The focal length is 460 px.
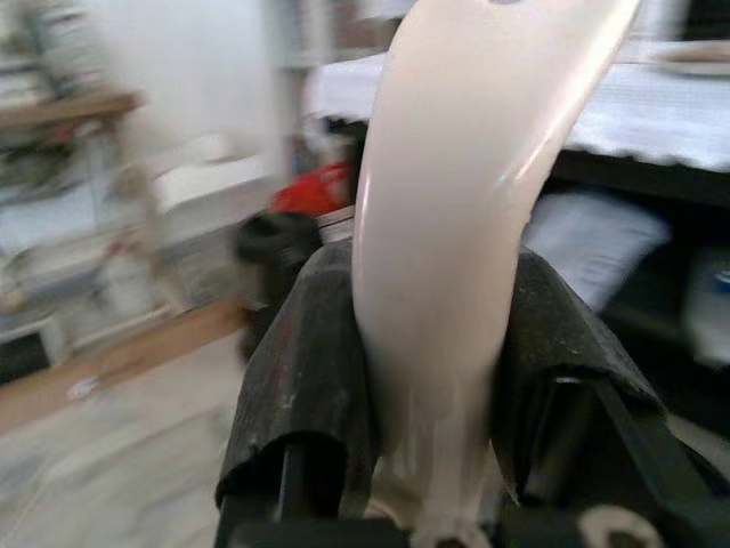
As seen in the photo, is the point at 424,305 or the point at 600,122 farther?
the point at 600,122

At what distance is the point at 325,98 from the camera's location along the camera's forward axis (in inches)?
39.41

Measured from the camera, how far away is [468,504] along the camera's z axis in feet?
0.242

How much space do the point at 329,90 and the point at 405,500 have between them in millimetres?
1011

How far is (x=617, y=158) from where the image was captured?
25.69 inches

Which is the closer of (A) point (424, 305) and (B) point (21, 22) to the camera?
(A) point (424, 305)

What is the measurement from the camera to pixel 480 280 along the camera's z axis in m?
0.056

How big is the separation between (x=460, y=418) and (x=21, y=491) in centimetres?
121.7

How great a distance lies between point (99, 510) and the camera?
0.894m

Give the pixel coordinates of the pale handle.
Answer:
(457,228)

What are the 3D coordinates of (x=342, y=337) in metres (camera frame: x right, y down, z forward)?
(-0.003, 0.009, 0.060)

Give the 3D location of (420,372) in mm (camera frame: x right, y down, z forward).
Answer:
(7, 14, 62)

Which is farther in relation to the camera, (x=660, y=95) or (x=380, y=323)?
(x=660, y=95)

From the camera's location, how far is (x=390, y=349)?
0.202 ft

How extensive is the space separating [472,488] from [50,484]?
1.183 m

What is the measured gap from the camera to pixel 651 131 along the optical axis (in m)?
0.599

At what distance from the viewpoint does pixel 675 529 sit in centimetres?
6.4

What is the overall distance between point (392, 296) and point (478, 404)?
2.1 centimetres
